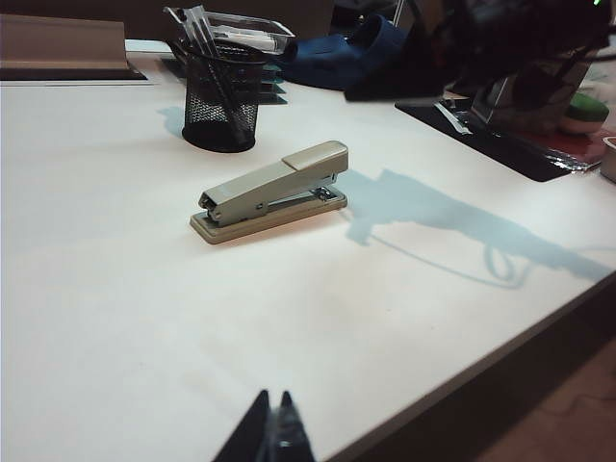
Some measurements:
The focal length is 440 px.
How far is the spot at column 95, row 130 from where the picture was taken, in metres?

0.466 m

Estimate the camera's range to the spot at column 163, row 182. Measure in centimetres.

40.8 cm

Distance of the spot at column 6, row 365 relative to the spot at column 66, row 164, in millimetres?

225 mm

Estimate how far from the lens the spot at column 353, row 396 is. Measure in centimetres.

25.8 cm

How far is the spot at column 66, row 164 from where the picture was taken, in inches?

15.8 in

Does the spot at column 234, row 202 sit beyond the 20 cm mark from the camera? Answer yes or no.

yes

